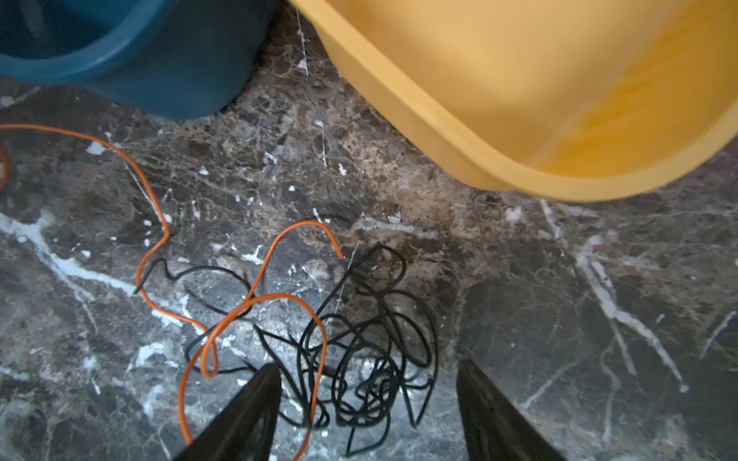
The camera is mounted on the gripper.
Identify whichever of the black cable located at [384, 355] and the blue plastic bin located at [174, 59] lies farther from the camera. black cable
